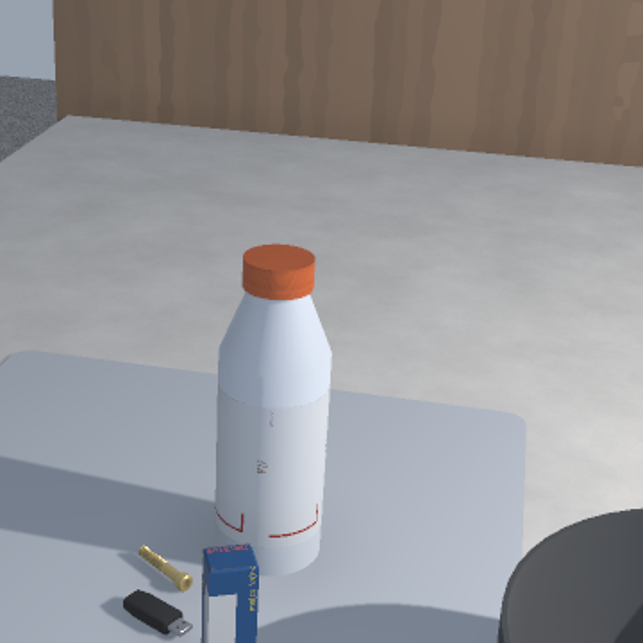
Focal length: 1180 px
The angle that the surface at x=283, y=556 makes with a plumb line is 0 deg.
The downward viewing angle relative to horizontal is 24 deg.
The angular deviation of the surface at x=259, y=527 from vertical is 0 deg.
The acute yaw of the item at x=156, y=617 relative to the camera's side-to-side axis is 36 deg.
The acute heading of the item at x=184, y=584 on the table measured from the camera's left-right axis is 45 deg.
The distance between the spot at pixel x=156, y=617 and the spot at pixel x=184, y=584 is 0.030 m.
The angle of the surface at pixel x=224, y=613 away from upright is 0 deg.
